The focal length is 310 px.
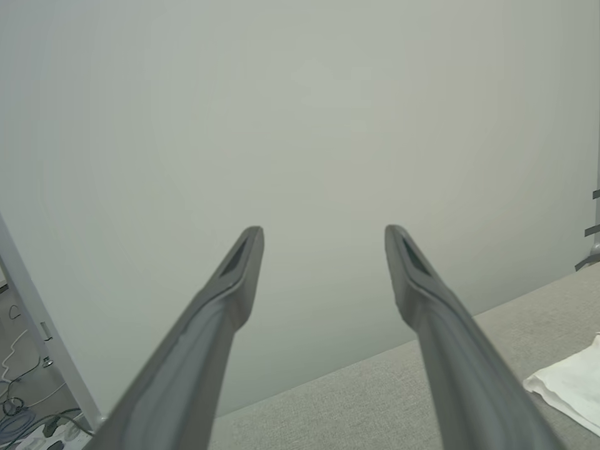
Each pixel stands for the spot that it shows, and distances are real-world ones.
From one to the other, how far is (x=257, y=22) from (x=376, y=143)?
280 millimetres

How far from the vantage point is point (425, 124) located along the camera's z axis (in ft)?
1.83

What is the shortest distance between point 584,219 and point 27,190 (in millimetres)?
1145

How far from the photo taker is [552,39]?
566 millimetres

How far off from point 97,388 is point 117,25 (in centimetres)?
61.2

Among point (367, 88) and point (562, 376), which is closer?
point (562, 376)

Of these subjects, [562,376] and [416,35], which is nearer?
[562,376]

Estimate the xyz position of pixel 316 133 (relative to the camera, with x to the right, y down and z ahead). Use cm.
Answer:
(2.9, -16.0, 52.2)

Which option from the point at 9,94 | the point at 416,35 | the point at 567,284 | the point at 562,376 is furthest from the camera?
the point at 416,35

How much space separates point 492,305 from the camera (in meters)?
0.70

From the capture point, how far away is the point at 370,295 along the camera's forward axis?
62.6cm

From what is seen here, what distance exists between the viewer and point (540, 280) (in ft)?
2.37

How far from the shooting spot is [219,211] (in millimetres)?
524

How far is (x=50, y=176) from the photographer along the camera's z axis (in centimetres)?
46.2

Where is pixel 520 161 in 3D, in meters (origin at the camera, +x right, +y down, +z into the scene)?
(0.473, -0.136, 0.624)

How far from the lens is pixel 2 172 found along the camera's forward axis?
447 mm

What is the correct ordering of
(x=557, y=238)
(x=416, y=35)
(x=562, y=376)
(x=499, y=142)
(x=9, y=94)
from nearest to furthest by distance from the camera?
(x=562, y=376) → (x=9, y=94) → (x=416, y=35) → (x=499, y=142) → (x=557, y=238)

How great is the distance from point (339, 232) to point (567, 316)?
356 millimetres

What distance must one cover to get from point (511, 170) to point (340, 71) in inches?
16.75

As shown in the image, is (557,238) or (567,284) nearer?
(567,284)

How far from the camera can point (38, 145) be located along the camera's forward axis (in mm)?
448

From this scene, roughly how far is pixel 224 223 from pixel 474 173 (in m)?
0.51

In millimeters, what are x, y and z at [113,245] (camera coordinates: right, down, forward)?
(-305, 33, 504)
